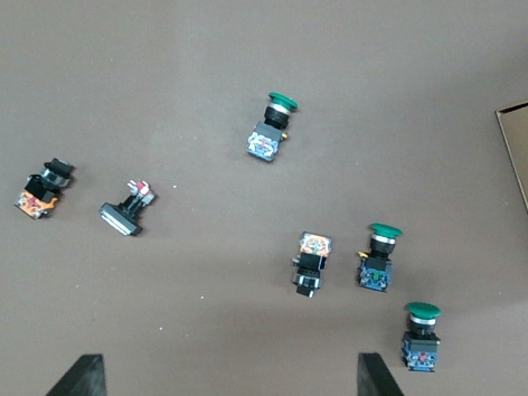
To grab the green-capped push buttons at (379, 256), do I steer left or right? right
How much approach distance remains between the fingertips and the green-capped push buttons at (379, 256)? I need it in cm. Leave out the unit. 35.9
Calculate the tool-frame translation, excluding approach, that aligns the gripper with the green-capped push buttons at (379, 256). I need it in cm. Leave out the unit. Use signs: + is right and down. (16.0, 3.6)
